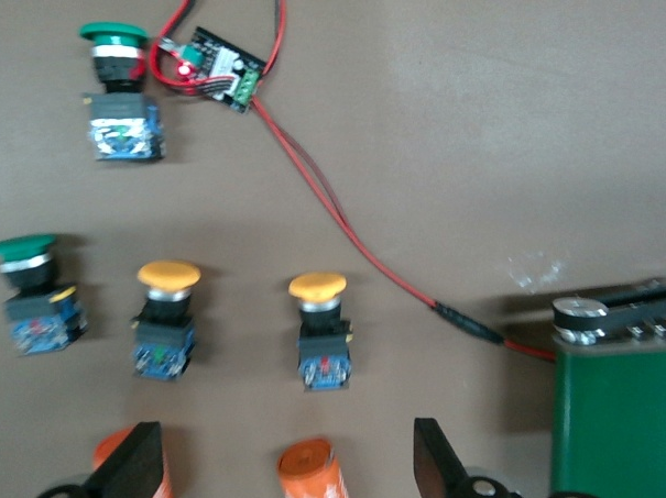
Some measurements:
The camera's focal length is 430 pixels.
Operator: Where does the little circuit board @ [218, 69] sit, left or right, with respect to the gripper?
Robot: Left!
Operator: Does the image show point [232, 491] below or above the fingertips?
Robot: Point [232, 491] appears below the fingertips in the image.
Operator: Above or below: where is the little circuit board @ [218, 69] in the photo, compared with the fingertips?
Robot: In the photo, the little circuit board @ [218, 69] is above the fingertips.
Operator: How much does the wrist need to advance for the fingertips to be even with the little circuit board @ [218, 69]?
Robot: 12 cm ahead.
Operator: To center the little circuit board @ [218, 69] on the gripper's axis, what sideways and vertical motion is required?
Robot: It's 5 cm left and 18 cm up.
